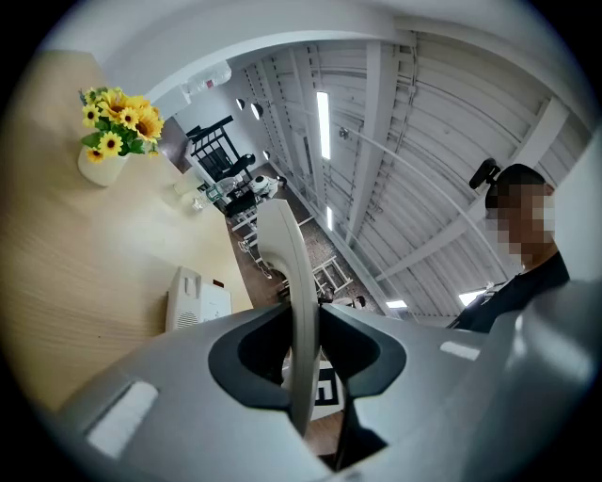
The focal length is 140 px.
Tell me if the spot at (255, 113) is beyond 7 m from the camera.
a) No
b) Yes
a
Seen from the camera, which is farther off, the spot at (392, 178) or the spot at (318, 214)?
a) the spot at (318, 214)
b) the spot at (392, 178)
a
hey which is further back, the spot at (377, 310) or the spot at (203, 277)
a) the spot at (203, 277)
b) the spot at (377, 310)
b
